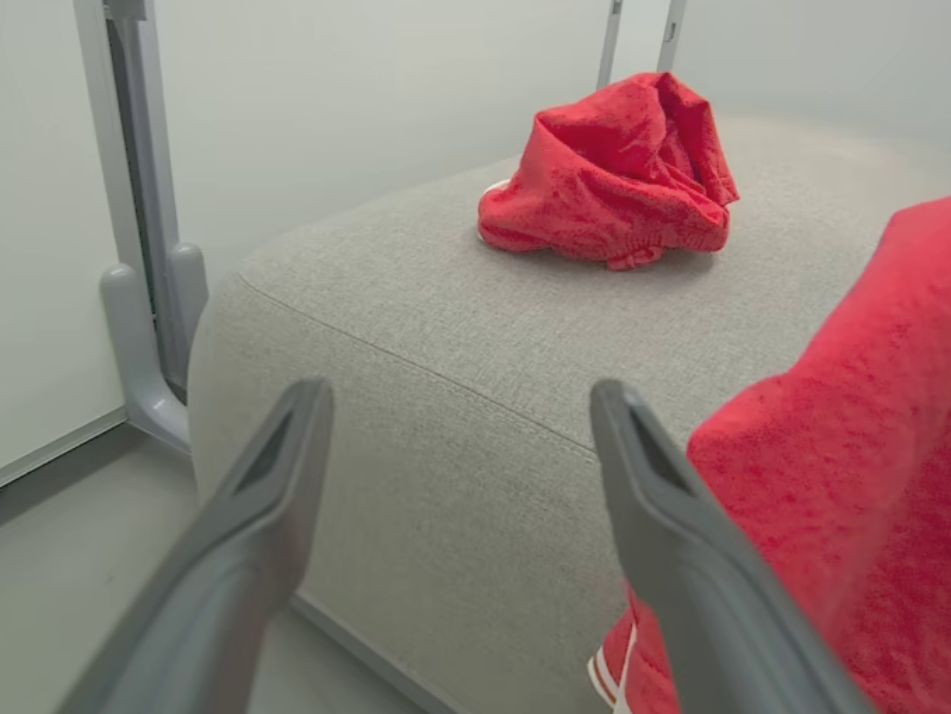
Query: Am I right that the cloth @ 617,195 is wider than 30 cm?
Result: no
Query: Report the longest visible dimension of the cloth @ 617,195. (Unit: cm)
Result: 16 cm
